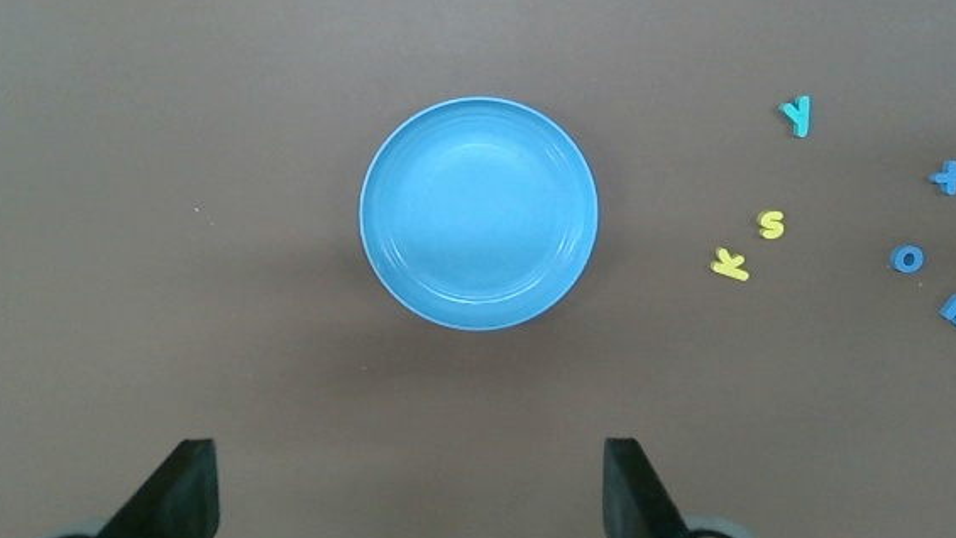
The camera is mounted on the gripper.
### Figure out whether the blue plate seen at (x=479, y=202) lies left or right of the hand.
right

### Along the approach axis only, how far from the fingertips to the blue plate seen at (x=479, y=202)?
40.1 centimetres

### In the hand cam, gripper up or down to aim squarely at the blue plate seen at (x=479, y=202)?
up

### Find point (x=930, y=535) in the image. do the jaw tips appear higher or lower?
higher

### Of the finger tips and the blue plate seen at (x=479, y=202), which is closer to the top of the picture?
the blue plate seen at (x=479, y=202)

